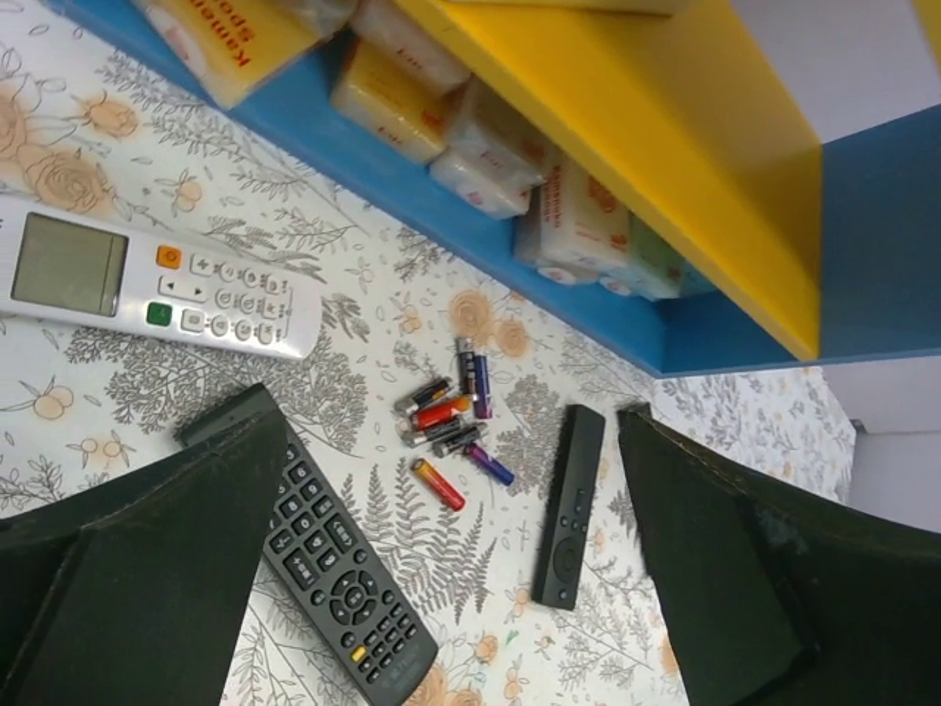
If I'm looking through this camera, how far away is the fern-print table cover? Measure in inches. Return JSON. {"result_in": 10.4}
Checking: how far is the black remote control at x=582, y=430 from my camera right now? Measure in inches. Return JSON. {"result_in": 17.6}
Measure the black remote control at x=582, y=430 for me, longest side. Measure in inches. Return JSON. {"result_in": 5.8}
